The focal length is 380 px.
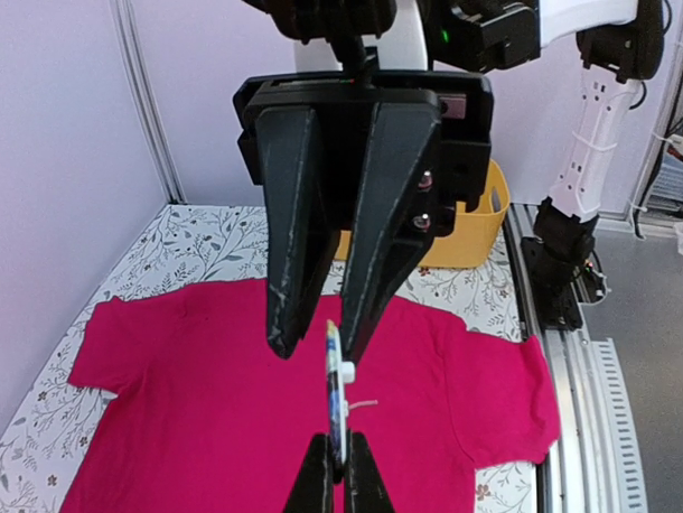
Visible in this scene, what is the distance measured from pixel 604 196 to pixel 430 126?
2.433 ft

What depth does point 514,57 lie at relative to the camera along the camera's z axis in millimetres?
190

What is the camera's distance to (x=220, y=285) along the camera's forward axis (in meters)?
0.586

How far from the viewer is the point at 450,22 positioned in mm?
181

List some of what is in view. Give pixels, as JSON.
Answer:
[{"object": "brooch", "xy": [334, 385]}]

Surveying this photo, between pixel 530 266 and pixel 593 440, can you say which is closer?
pixel 593 440

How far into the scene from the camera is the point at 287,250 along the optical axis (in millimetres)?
108

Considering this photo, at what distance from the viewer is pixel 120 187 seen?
26.19 inches

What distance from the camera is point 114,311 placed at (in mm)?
549

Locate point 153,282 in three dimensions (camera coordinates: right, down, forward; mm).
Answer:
(-323, 46, 603)

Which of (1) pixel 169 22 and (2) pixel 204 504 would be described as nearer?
(2) pixel 204 504

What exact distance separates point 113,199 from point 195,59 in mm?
315

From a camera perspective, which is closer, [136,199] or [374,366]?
[374,366]

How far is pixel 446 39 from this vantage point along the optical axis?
194 mm

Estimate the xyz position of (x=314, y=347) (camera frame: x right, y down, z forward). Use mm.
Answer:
(-36, 119, 489)

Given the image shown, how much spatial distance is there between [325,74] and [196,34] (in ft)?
2.059

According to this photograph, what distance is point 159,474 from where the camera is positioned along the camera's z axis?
1.172 ft

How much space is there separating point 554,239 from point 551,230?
1.3 cm
